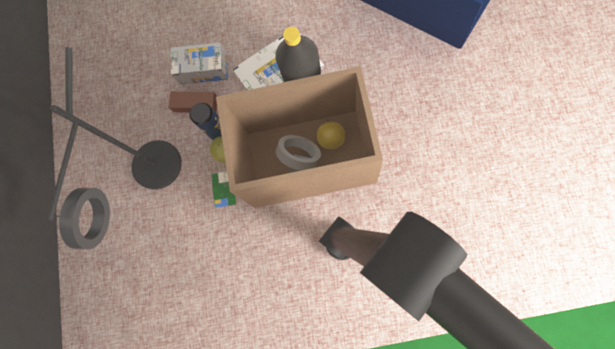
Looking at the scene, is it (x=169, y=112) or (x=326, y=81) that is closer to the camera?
(x=326, y=81)

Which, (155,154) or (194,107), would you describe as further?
(155,154)

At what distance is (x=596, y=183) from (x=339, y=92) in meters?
0.63

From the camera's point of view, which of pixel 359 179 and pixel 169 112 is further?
pixel 169 112

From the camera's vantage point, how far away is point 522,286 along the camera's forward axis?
3.116ft

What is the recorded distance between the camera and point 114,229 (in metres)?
1.08

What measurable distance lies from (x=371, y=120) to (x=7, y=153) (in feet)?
2.63

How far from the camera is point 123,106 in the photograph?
3.767 ft

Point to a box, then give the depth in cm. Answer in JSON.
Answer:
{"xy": [199, 63], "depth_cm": 108.1}

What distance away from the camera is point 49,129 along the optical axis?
114.2 centimetres

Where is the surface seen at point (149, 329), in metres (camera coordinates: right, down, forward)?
(-0.365, 0.356, 1.015)

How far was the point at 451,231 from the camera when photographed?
0.99 meters

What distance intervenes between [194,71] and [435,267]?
912 millimetres

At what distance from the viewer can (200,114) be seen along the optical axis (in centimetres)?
97.4

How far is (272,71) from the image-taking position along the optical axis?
111.4 cm

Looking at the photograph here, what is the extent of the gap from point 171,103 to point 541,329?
1498mm

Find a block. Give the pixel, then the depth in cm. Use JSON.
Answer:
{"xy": [189, 99], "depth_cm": 109.6}

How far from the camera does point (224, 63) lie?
1111mm

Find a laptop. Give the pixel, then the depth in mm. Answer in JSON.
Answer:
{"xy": [428, 0], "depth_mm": 963}

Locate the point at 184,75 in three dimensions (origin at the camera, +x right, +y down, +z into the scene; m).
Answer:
(-0.309, -0.249, 1.094)
